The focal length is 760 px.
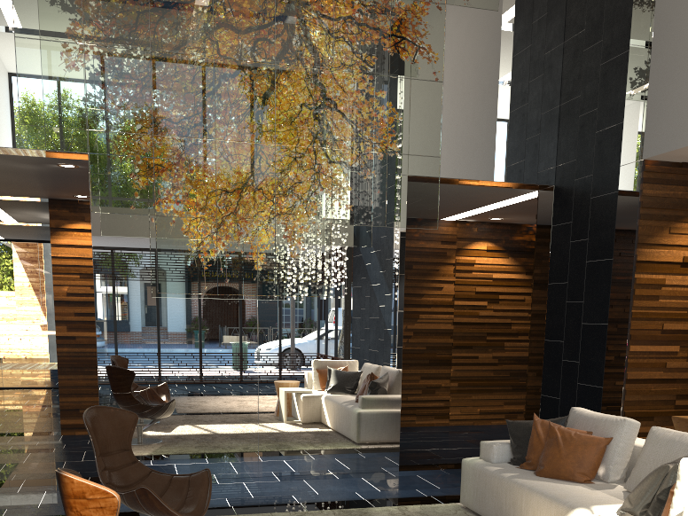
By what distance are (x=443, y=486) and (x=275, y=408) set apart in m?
1.72

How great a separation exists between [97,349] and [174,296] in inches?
31.7

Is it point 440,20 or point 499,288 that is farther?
point 499,288

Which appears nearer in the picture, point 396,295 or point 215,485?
point 215,485

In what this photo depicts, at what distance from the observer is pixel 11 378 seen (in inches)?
585

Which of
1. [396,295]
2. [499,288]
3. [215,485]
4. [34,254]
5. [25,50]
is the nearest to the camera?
[25,50]

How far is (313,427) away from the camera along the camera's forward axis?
712 cm

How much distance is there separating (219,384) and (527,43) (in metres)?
4.29

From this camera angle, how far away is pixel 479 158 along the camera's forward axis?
772cm

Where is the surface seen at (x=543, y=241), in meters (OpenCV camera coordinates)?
(2.02, -0.15, 8.02)

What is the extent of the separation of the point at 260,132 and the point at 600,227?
10.2ft

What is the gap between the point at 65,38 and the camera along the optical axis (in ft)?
19.4

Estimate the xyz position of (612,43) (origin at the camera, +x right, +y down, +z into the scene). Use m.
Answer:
(2.29, -1.77, 7.22)

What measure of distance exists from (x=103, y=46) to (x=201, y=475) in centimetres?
315

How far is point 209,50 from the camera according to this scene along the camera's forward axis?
6.18 metres

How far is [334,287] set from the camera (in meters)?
7.27

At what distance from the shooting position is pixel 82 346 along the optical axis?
941 cm

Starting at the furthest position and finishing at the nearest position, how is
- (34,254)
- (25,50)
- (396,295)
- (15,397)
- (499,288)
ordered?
(34,254) > (15,397) > (499,288) > (396,295) > (25,50)

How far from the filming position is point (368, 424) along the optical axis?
23.8ft

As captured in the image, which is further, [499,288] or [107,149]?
[499,288]

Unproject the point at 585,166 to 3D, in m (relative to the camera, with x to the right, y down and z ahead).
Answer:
(2.21, -0.80, 7.42)

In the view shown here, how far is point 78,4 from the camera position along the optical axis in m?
5.96

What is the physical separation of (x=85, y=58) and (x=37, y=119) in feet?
1.80
